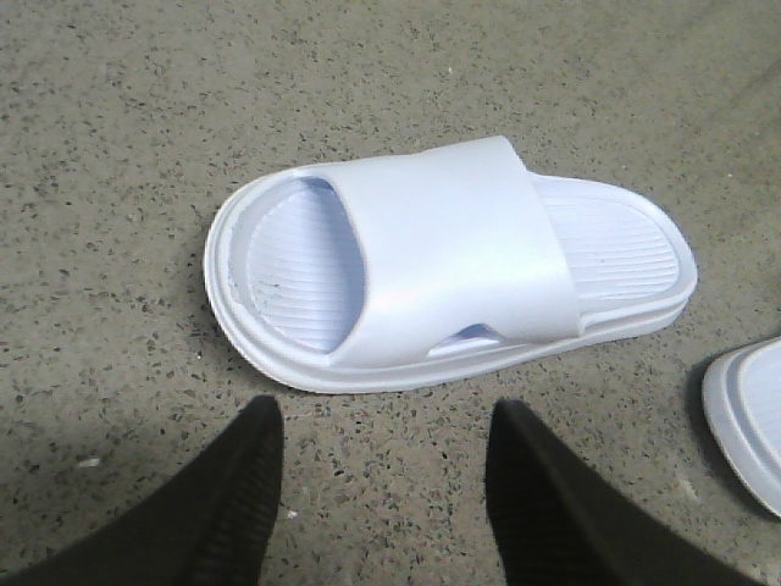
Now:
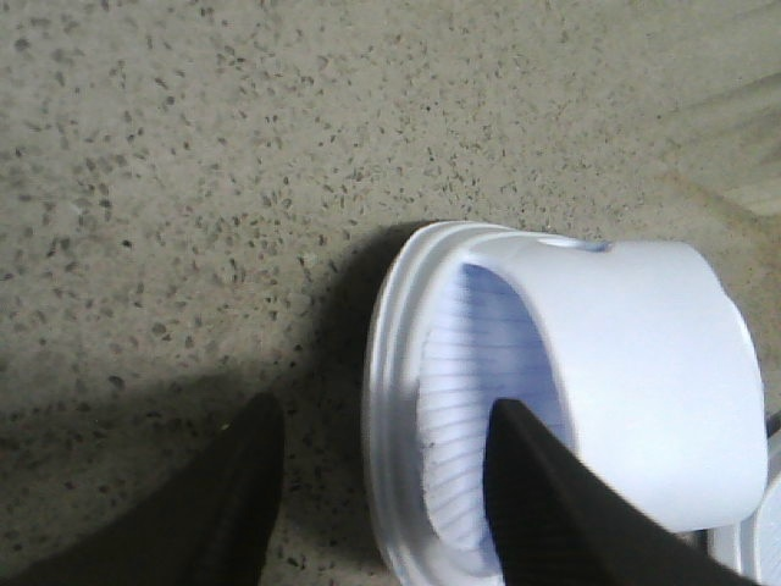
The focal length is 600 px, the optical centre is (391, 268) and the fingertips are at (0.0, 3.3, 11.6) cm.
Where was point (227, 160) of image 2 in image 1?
[134, 156]
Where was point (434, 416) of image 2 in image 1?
[281, 272]
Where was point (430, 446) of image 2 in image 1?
[272, 285]
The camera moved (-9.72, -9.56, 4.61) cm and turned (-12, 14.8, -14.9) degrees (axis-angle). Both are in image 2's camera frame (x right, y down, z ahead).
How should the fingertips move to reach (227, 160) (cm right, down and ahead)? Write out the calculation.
In image 1: (134, 156)
Lens distortion: small
With the camera's turn undone = (134, 156) rotated by (12, -14.8, 14.9) degrees = (-41, -117)
Disparity in y = -117 - 160 = -277 px
Pixels from centre = -117 - 268 = -385 px
Depth = (focal length * move down - pixels from centre * move ahead) / disparity = (600 * (-9.56) - (-385) * 4.61) / (-277) = (-5736 - (-1774.85)) / (-277) = -3961.15 / (-277) = 14.3 cm
Right of the camera = (x - centre x) * depth / focal length = (227 - 391) * 14.3 / 600 = -3.9 cm
Down from the camera = (y - centre y) * depth / focal length = (160 - 268) * 14.3 / 600 = -2.6 cm
Offset = (right, down, depth) - fingertips = (-3.9, -2.6, 14.3) - (0.0, 3.3, 11.6) = (-3.9, -5.9, 2.7) cm
Between the fingers? no
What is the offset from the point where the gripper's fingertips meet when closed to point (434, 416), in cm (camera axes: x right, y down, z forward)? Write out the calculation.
In image 1: (281, 272)
Lens distortion: small
With the camera's turn undone = (281, 272) rotated by (12, -14.8, 14.9) degrees = (125, 86)
Disparity in y = 86 - 416 = -330 px
Pixels from centre = 86 - 268 = -182 px
Depth = (focal length * move down - pixels from centre * move ahead) / disparity = (600 * (-9.56) - (-182) * 4.61) / (-330) = (-5736 - (-839.02)) / (-330) = -4896.98 / (-330) = 14.8 cm
Right of the camera = (x - centre x) * depth / focal length = (434 - 391) * 14.8 / 600 = 1.1 cm
Down from the camera = (y - centre y) * depth / focal length = (416 - 268) * 14.8 / 600 = 3.7 cm
Offset = (right, down, depth) - fingertips = (1.1, 3.7, 14.8) - (0.0, 3.3, 11.6) = (1.1, 0.4, 3.2) cm
Between the fingers? no
